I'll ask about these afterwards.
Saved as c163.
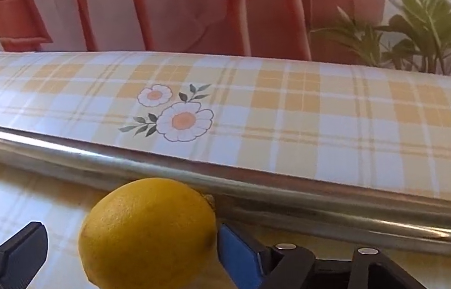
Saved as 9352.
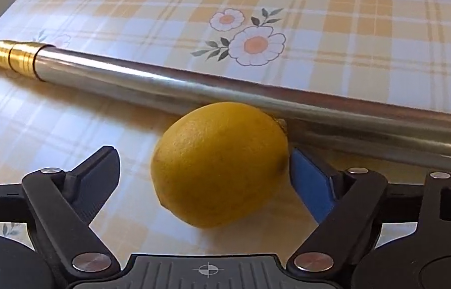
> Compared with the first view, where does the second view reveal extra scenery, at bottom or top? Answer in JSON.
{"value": "bottom"}
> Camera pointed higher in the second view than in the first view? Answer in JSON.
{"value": "no"}
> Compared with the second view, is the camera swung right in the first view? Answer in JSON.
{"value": "yes"}
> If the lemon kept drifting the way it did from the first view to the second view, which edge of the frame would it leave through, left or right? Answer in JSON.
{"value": "right"}
